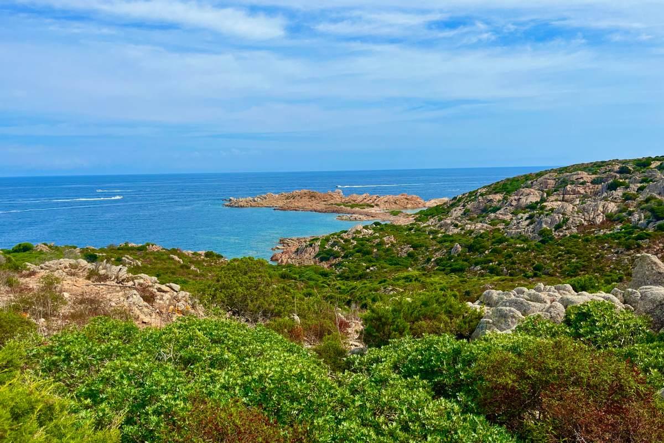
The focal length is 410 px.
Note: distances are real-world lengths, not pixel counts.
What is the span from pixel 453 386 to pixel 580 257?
3108 cm

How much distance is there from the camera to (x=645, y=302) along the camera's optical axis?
14133mm

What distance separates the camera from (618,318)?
12562 millimetres

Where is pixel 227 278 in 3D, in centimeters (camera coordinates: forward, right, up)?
(2167, -548, -296)

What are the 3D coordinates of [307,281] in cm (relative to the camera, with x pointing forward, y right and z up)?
(3897, -226, -564)

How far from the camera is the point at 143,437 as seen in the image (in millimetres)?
7516

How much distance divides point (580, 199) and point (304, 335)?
46.8 meters

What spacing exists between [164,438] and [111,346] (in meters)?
4.69

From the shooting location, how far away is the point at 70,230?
78250mm

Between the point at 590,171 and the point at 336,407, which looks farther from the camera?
the point at 590,171

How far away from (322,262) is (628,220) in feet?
110

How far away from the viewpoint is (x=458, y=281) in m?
33.8

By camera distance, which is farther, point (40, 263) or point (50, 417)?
point (40, 263)

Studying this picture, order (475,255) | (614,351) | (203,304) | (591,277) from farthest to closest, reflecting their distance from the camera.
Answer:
(475,255) > (591,277) > (203,304) > (614,351)

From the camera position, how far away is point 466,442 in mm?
7262

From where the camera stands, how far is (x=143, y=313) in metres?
19.4

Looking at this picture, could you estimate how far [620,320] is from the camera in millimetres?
12461

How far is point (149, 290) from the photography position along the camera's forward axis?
78.3ft

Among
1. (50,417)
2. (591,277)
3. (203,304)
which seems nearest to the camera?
(50,417)

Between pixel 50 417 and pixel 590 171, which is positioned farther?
pixel 590 171

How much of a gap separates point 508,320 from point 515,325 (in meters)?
0.76

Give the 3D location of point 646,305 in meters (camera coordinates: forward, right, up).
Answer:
(14.00, 10.60, -2.83)

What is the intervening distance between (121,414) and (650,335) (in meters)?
13.9
